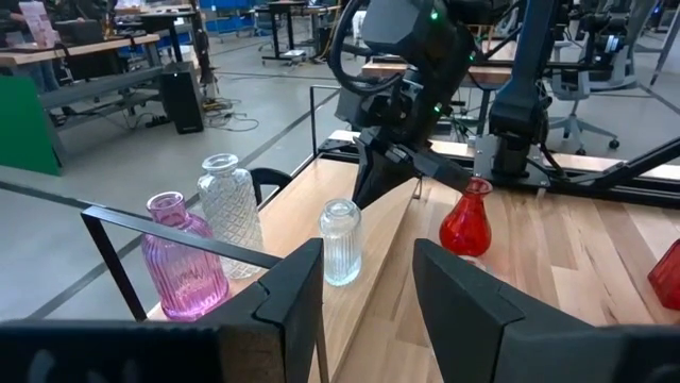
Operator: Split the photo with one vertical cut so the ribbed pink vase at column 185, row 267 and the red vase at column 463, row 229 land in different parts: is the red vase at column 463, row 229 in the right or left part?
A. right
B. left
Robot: A. right
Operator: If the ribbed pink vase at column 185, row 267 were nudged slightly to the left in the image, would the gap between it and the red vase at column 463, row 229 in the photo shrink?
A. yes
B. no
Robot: B. no
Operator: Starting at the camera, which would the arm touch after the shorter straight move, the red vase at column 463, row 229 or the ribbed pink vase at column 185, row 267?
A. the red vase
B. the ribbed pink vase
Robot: B. the ribbed pink vase
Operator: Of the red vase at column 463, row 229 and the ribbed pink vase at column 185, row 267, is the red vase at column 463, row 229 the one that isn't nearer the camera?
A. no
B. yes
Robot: B. yes
